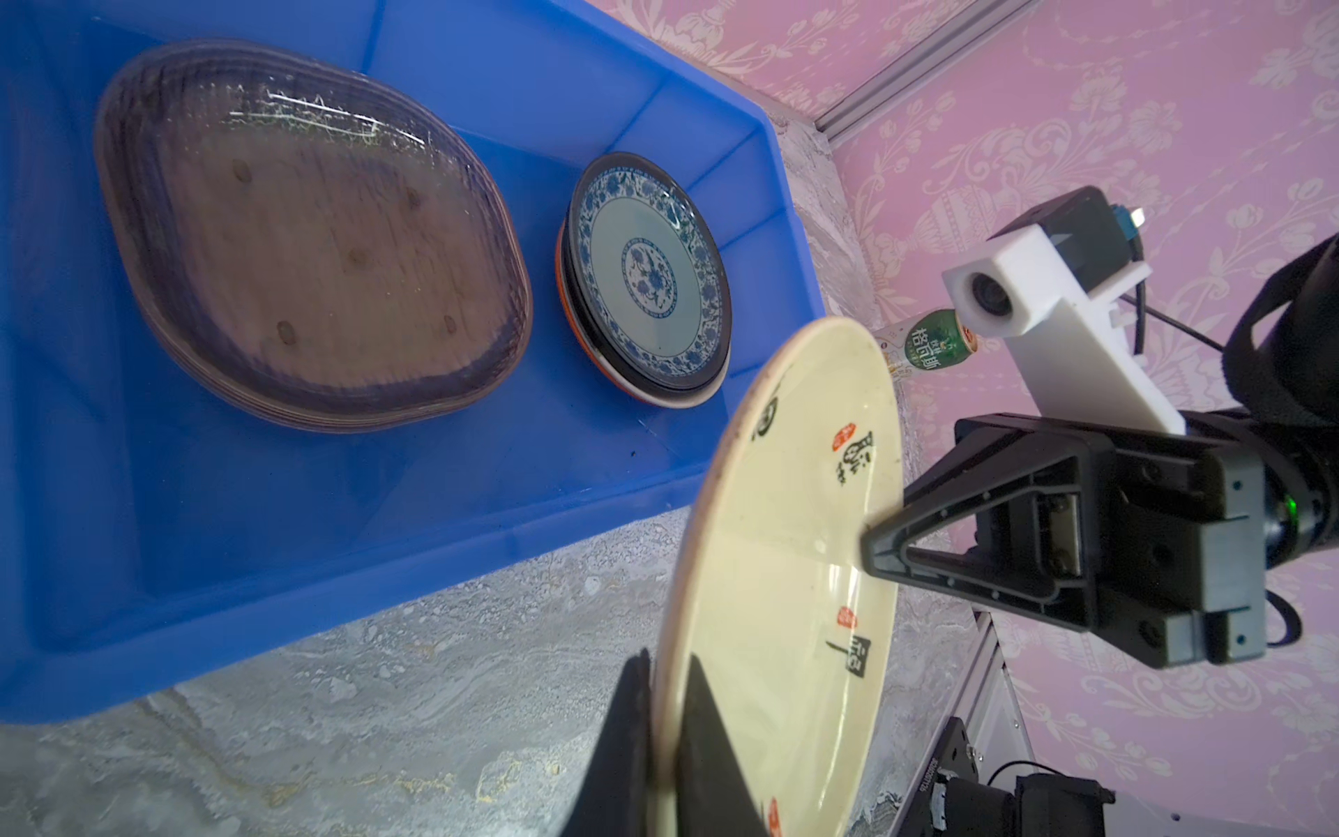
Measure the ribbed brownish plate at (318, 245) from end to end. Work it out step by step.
True size ≈ 14.7 cm
Edges: (129, 281), (489, 175)
Apparent size = √((489 − 129)² + (281 − 175)²) = 375 px
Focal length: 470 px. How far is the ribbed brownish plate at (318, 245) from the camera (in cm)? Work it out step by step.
Distance from the camera = focal length × true size / apparent size = 470 × 14.7 / 375 = 18.4 cm
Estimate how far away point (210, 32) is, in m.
0.198
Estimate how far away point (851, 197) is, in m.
0.741
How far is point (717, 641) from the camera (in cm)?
12.5
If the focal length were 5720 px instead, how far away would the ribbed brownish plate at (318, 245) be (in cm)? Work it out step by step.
Distance from the camera = focal length × true size / apparent size = 5720 × 14.7 / 375 = 224.2 cm
